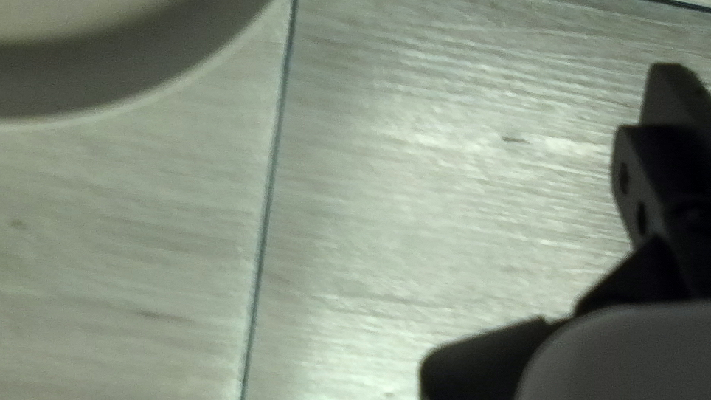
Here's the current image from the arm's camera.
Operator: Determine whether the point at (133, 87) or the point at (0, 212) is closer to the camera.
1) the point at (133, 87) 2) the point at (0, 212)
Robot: 1) the point at (133, 87)
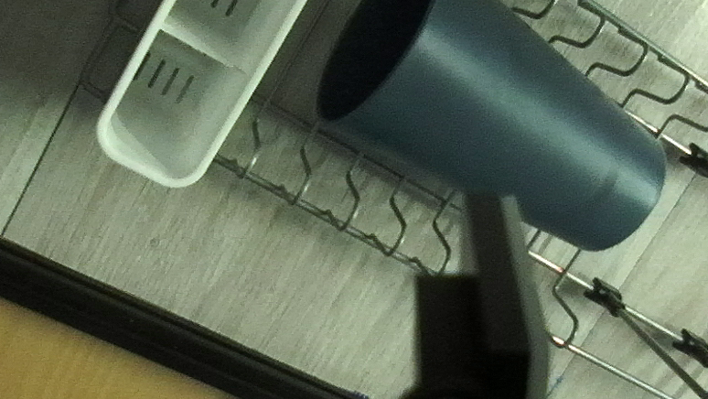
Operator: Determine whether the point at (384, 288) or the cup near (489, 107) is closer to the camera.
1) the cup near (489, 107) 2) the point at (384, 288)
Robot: 1) the cup near (489, 107)
